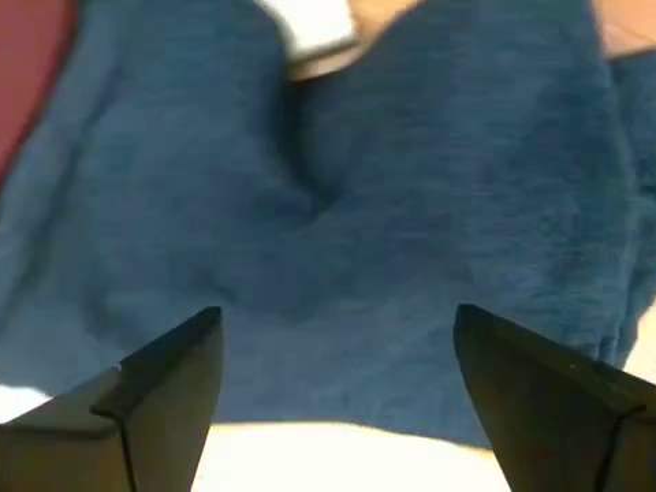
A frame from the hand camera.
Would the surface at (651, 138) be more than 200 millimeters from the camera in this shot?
No
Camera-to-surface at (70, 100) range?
Around 151 millimeters
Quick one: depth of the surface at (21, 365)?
Around 169 millimeters
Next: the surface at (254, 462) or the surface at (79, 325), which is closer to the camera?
The surface at (79, 325)
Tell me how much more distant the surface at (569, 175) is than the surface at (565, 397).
Around 72 millimeters
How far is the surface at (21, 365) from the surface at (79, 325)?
Around 34 millimeters
